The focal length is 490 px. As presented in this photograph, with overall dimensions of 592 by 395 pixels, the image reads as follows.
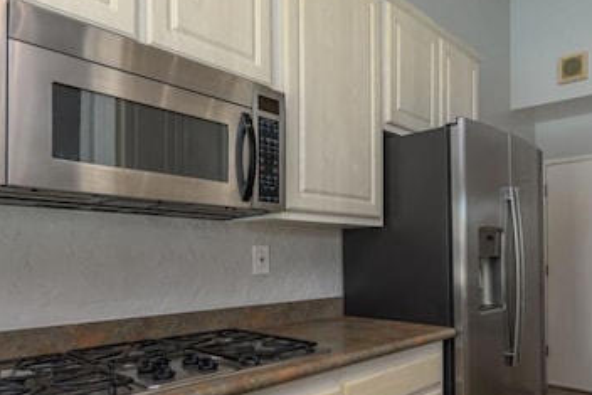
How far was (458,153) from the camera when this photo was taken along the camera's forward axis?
1.89 metres

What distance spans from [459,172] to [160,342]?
4.11 ft

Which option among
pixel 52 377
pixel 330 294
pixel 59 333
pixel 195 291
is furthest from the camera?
pixel 330 294

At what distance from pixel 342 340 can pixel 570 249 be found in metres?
3.01

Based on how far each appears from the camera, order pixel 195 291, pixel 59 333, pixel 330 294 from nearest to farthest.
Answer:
1. pixel 59 333
2. pixel 195 291
3. pixel 330 294

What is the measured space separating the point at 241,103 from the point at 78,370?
886 millimetres

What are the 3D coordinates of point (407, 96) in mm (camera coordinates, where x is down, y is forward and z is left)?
(-465, 2284, -531)

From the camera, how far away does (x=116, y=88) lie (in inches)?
54.9

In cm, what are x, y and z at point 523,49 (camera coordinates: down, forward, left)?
(-122, 390, -188)

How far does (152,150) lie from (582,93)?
332cm

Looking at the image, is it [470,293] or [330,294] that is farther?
[330,294]

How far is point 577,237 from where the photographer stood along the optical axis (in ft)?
12.4

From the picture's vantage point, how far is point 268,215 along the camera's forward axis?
1763 mm

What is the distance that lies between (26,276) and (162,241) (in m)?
0.42

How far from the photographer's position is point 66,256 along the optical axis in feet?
5.37

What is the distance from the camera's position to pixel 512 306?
79.8 inches

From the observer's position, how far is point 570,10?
364cm

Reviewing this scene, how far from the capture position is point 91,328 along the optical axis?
1638mm

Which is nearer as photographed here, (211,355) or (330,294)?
(211,355)

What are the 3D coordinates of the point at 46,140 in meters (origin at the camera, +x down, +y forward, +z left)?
(-0.12, 1.27, 0.56)

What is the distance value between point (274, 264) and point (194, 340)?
549mm

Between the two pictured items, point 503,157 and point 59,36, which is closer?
point 59,36

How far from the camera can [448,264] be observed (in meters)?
1.86
